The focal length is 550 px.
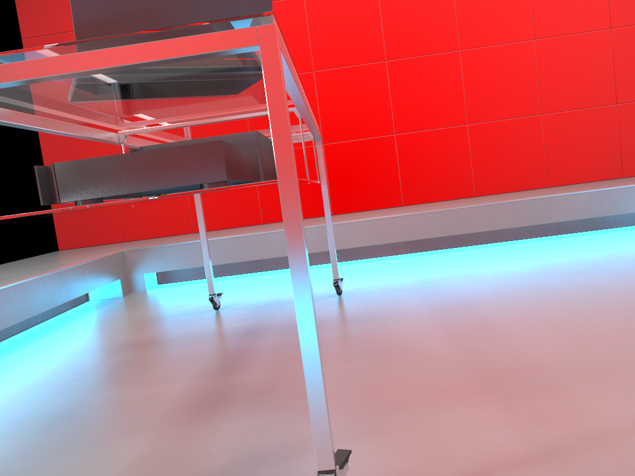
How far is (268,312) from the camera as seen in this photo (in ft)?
7.11

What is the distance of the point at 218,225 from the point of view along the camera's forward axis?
12.8 ft

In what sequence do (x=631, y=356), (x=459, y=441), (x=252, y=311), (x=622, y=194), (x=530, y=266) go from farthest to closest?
(x=622, y=194) > (x=530, y=266) > (x=252, y=311) > (x=631, y=356) > (x=459, y=441)

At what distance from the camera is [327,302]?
2210mm

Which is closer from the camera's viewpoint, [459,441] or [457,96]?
[459,441]

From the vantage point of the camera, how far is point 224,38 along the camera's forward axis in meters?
0.70

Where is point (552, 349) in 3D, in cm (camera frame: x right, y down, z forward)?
(57, 27, 133)

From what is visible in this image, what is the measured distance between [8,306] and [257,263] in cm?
150

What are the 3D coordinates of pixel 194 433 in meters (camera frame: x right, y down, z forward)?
(-0.25, 0.40, 1.12)

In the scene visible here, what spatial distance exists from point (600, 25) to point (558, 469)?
145 inches

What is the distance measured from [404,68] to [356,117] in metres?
0.46

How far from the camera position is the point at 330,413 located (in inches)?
44.4

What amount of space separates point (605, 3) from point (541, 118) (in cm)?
85

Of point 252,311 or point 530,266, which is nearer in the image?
point 252,311

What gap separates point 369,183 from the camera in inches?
151

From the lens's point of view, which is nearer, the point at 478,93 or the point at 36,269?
the point at 36,269

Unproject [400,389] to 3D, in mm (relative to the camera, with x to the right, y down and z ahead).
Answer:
(181, 332, 1205)

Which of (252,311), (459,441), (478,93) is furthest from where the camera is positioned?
(478,93)

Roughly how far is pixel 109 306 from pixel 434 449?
7.39ft

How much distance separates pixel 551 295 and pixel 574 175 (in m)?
2.25

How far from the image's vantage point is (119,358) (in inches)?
69.6

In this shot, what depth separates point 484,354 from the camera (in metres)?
1.36

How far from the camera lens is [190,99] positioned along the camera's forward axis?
1.19 meters
